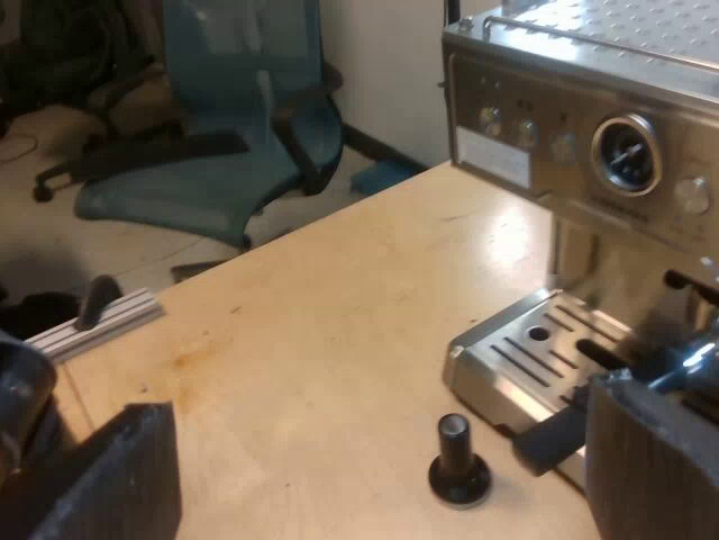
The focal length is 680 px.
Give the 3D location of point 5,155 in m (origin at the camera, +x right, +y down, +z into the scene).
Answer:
(-1.681, -0.585, 3.194)

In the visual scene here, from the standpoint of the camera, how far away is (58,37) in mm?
3306

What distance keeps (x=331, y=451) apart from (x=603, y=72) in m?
0.379

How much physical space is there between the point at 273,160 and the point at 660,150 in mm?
1346

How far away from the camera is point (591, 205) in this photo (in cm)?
40.6

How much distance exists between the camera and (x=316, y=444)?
60.2cm

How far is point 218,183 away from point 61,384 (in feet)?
2.965

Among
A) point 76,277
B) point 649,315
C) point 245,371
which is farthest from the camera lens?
point 76,277

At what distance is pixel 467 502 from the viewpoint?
0.527 meters

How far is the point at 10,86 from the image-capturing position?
3.393 meters

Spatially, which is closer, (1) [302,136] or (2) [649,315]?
(2) [649,315]

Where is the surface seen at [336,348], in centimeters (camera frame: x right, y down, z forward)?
(-3.4, 6.7, 70.1)

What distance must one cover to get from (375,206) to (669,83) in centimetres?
60.7

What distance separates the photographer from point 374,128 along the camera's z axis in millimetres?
2430

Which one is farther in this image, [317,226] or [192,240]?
[192,240]

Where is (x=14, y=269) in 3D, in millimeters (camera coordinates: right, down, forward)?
(-1208, -45, 2354)

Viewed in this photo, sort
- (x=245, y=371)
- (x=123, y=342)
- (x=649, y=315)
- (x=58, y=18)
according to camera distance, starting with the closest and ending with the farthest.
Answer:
(x=649, y=315) → (x=245, y=371) → (x=123, y=342) → (x=58, y=18)

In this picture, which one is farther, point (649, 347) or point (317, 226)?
point (317, 226)

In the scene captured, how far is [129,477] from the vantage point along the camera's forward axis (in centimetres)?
8.9

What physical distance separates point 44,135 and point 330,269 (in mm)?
3004

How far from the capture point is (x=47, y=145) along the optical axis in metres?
3.209

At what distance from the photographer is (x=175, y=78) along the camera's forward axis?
186.9 cm

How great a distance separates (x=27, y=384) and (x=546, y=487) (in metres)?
0.379
